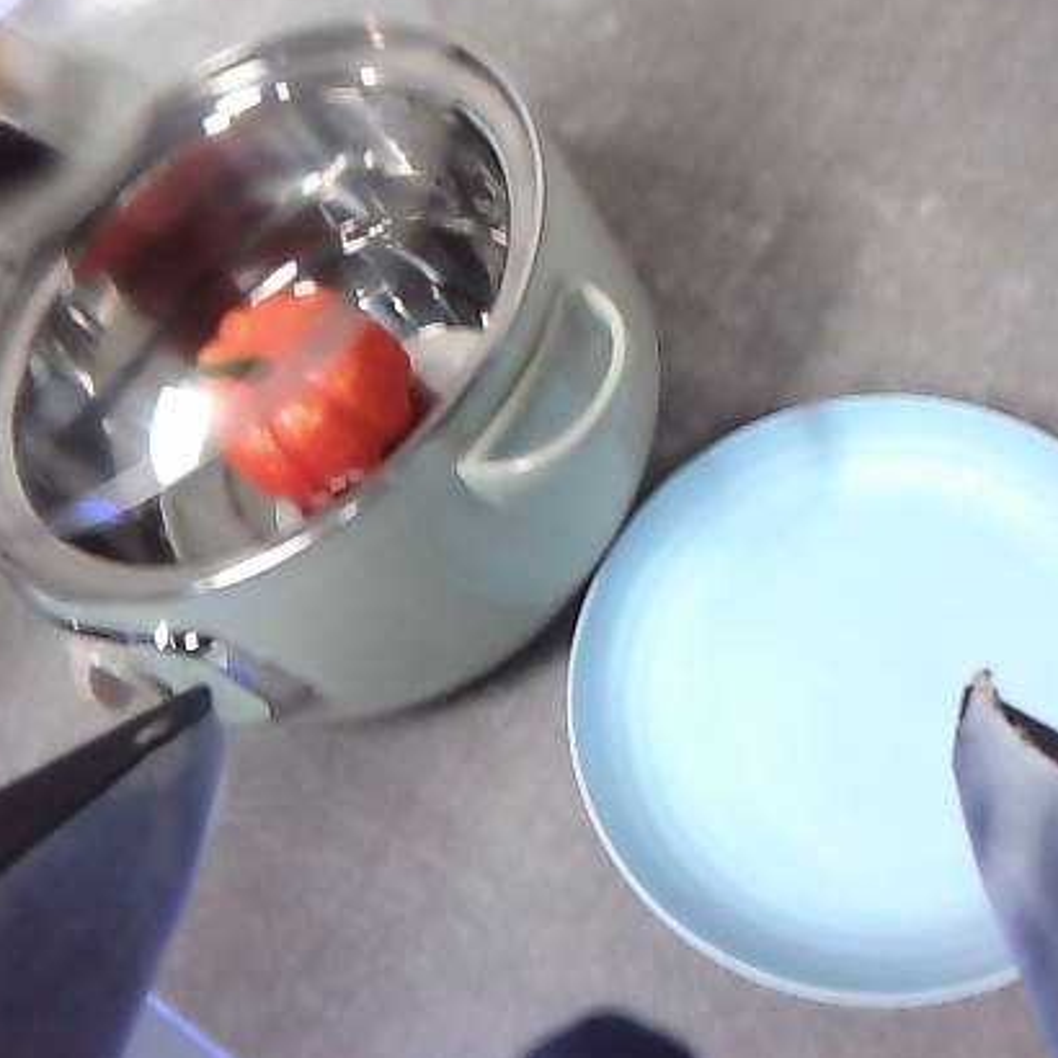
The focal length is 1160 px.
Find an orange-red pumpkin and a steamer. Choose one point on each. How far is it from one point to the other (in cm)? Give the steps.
Orange-red pumpkin: at (318, 401), depth ≈ 40.1 cm
Steamer: at (496, 525), depth ≈ 37.2 cm
Gap across the image ≈ 7.6 cm
Depth gap = 40.1 − 37.2 = 2.9 cm
Total distance = √(gap across the image² + depth gap²) = √(7.6² + 2.9²) = 8.1 cm
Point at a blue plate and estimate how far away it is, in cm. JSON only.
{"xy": [881, 690], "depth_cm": 39.1}
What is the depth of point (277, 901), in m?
0.45
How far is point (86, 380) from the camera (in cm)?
45.8
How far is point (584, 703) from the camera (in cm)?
40.9
